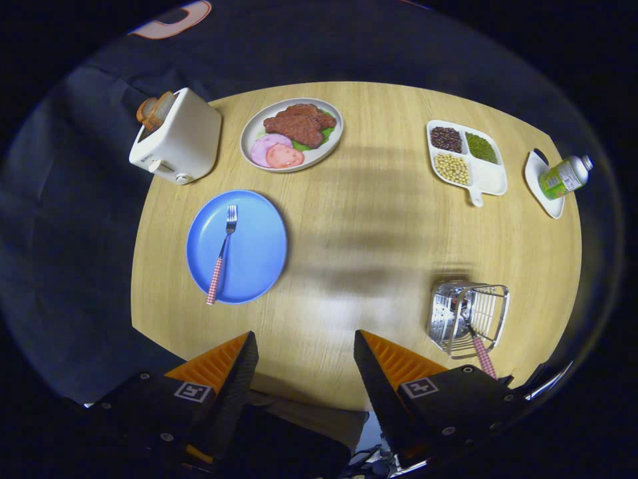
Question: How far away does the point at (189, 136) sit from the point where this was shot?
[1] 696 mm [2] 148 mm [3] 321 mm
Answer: [3] 321 mm

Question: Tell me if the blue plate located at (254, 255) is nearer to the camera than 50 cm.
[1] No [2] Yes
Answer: [2] Yes

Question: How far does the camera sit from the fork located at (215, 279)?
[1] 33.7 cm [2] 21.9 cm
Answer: [1] 33.7 cm

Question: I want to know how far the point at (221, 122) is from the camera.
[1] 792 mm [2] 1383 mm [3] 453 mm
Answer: [3] 453 mm

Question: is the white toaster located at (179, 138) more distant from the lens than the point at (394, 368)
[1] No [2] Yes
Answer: [2] Yes

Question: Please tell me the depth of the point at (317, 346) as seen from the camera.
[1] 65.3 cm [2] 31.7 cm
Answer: [2] 31.7 cm

